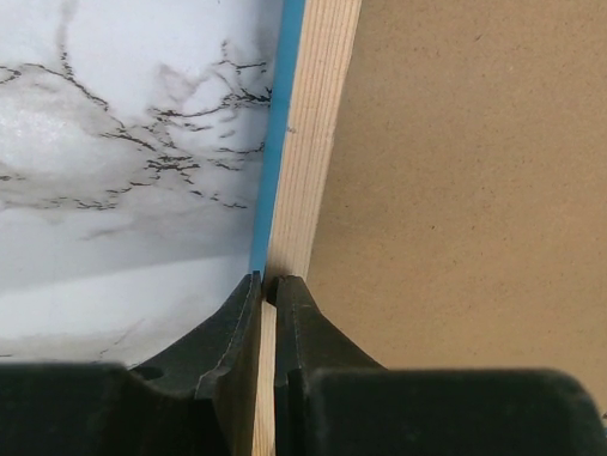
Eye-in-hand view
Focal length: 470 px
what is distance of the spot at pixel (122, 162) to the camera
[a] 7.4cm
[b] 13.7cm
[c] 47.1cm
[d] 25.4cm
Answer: [b] 13.7cm
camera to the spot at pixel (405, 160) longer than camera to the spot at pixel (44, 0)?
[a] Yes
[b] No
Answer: [a] Yes
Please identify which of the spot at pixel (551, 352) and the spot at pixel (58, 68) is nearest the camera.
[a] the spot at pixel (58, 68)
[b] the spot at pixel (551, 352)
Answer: [a] the spot at pixel (58, 68)
